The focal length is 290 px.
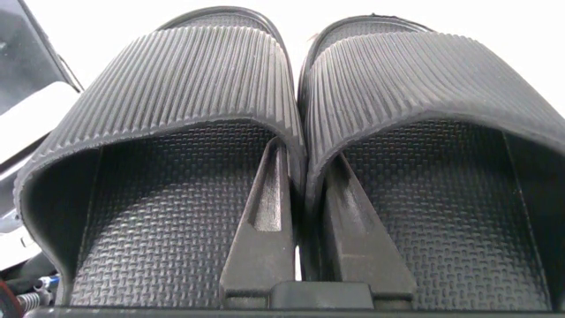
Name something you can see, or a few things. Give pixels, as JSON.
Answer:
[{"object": "black slippers", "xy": [221, 97]}]

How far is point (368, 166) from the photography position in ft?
0.377
